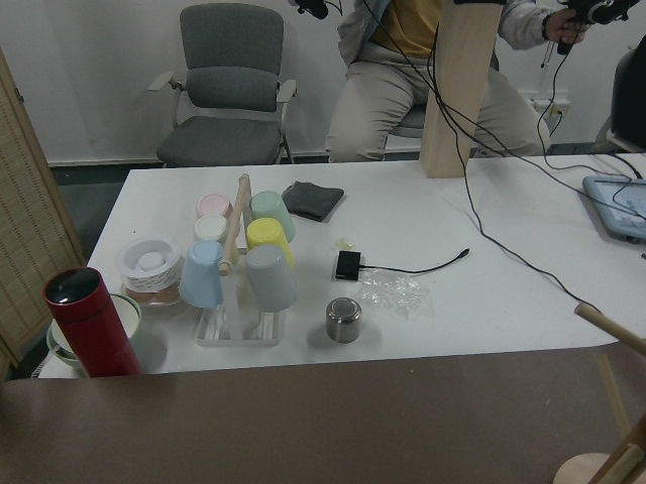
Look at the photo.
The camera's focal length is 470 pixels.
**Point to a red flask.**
[87, 324]

